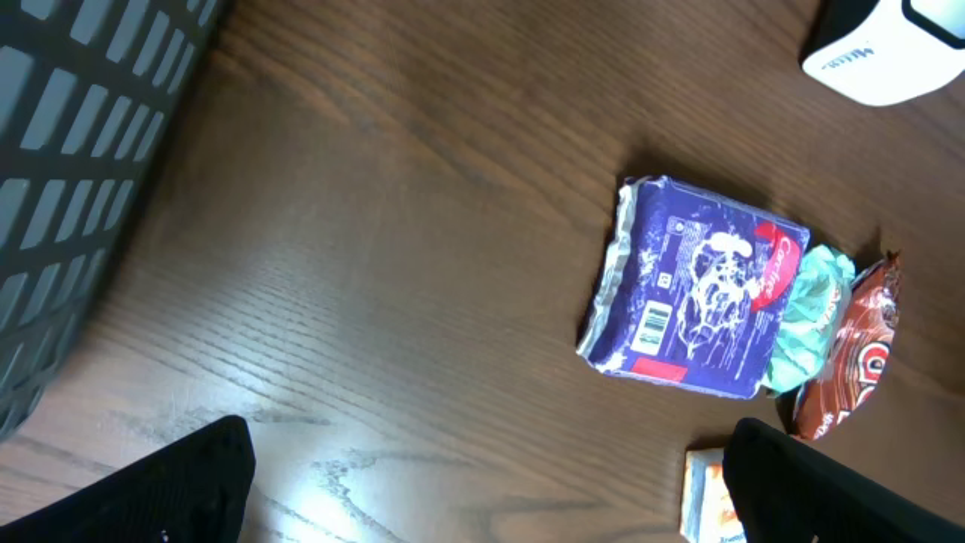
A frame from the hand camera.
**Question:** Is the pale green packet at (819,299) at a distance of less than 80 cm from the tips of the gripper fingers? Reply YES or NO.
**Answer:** YES

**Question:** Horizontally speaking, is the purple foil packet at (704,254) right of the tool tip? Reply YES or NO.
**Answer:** YES

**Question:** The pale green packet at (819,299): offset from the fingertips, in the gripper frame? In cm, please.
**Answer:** Go 24.0 cm right, 9.9 cm down and 23.5 cm forward.

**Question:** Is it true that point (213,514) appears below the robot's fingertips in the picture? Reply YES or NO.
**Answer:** YES.

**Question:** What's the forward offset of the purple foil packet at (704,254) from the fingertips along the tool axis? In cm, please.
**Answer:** Estimated 20.5 cm.

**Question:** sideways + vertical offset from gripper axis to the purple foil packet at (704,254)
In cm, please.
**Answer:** It's 13.5 cm right and 5.0 cm down.

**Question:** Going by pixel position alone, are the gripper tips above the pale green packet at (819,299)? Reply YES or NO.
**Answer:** NO.

